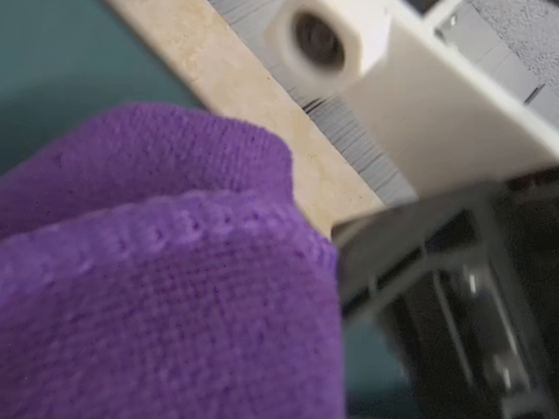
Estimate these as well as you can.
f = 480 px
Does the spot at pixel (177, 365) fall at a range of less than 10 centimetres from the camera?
yes
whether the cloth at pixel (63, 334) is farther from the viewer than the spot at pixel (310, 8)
no
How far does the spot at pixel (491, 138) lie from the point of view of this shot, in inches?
5.9 inches from the camera.
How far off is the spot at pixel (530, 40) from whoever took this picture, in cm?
Approximately 61.7 centimetres.
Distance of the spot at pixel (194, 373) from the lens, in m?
The spot at pixel (194, 373) sits about 0.052 metres away.
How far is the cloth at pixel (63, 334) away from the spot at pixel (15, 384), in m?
That's roughly 0.007 metres.
